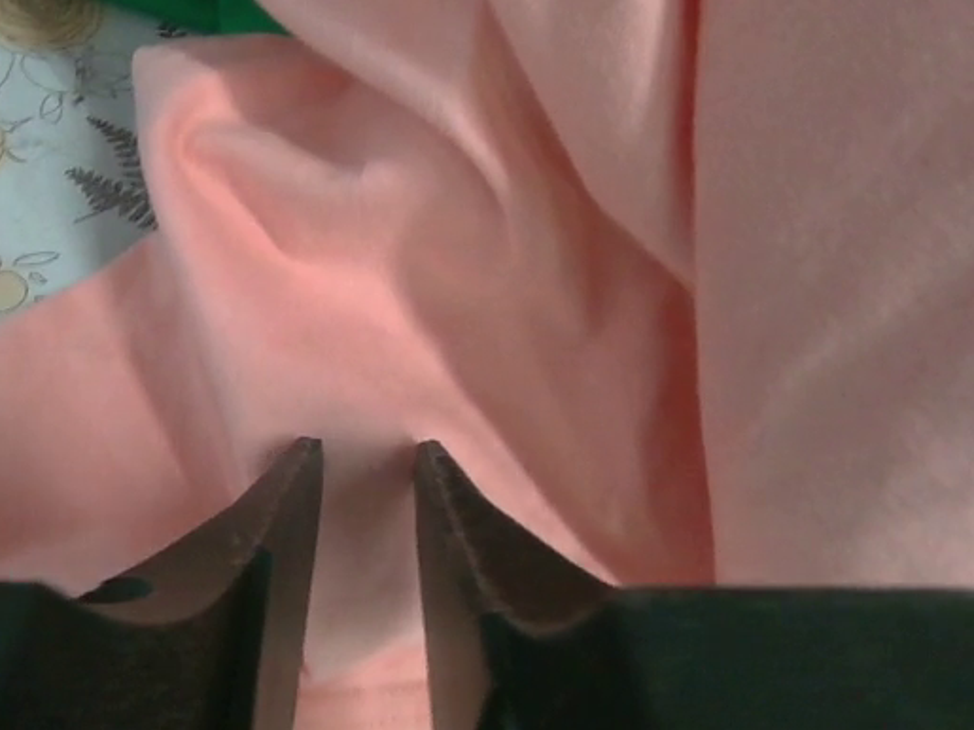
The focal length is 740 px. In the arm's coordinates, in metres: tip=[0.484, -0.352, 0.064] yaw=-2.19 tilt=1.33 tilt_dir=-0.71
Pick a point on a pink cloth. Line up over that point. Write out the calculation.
Pink cloth: pixel (558, 76)
Spot straight below the gripper: (349, 466)
Gap right in the image ≈ 0.011 m
Gap up in the image ≈ 0.045 m
Image right, in the arm's axes = (cos(yaw), sin(yaw)) = (cos(-2.19), sin(-2.19)) = (-0.580, -0.814)
Image up, in the arm's axes = (-sin(yaw), cos(yaw)) = (0.814, -0.580)
Move = gap right × image right + gap up × image up = 0.011 × (-0.580, -0.814) + 0.045 × (0.814, -0.580) = (0.030, -0.035) m
Goal = tip + move = (0.484, -0.352) + (0.030, -0.035) = (0.514, -0.387) m
Length of the move = √(0.030² + (-0.035)²) = 0.046 m
Lined up already (within 0.02 m)? 0.046 ≥ 0.02, so no
